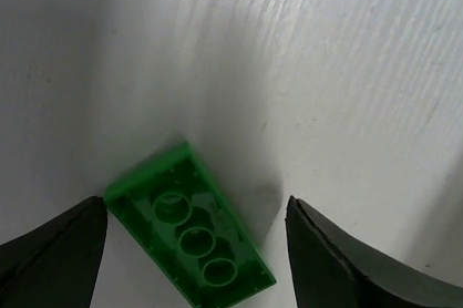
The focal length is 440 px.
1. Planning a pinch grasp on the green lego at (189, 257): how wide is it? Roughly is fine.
About 33 mm across.
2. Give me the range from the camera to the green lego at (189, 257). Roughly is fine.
153 mm from the camera.
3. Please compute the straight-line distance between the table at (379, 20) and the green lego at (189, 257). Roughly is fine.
Close to 100 mm.
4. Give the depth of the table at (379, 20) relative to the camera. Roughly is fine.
133 mm, roughly.
